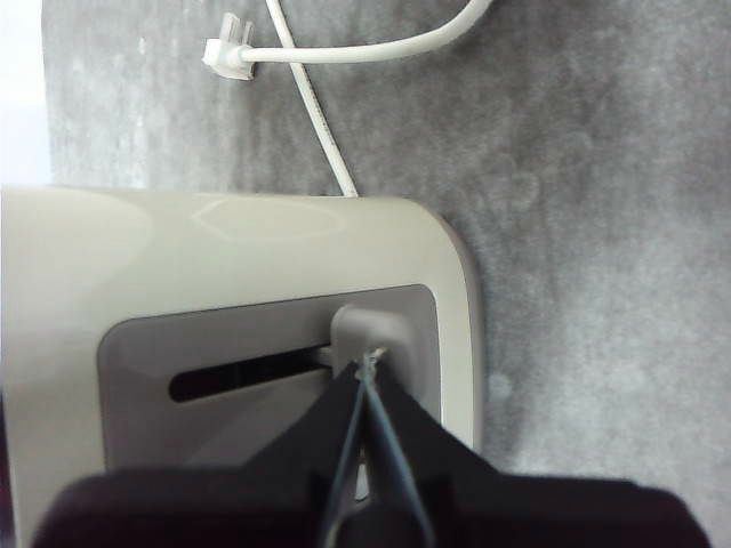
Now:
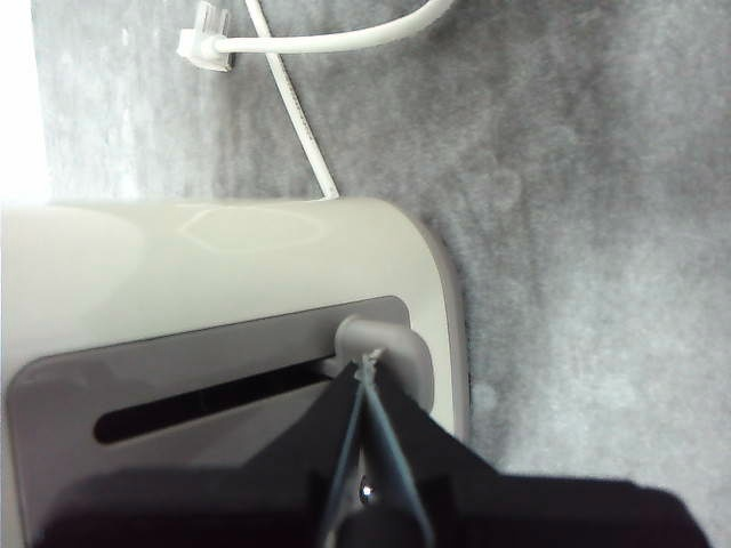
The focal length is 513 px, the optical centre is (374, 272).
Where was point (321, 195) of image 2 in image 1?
[341, 196]
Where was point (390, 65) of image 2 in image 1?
[413, 76]
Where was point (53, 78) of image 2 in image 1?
[62, 84]
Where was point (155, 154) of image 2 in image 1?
[169, 159]
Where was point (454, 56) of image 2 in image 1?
[476, 68]
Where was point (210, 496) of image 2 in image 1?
on the gripper
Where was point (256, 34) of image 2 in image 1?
[280, 45]
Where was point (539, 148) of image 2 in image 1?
[557, 153]
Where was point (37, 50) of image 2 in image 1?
[45, 57]
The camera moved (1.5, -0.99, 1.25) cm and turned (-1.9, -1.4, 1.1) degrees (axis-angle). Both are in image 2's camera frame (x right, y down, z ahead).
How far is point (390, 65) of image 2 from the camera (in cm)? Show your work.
In image 1: (413, 76)
Lens distortion: small
With the camera's turn undone = (413, 76) rotated by (1.9, 1.4, -1.1) degrees = (422, 55)
Parallax in x = 422 − 390 = 32 px
Pixels from centre = 422 − 374 = 48 px
Depth = (focal length × move right − pixels from centre × move ahead) ÷ parallax = (513 × 1.5 − 48 × 1.25) ÷ 32 = (769.5 − 60) ÷ 32 = 709.5 ÷ 32 = 22.2 cm
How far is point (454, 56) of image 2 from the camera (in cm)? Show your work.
In image 1: (476, 68)
Lens distortion: small
With the camera's turn undone = (476, 68) rotated by (1.9, 1.4, -1.1) degrees = (486, 45)
Parallax in x = 486 − 454 = 32 px
Pixels from centre = 486 − 374 = 112 px
Depth = (focal length × move right − pixels from centre × move ahead) ÷ parallax = (513 × 1.5 − 112 × 1.25) ÷ 32 = (769.5 − 140) ÷ 32 = 629.5 ÷ 32 = 19.7 cm
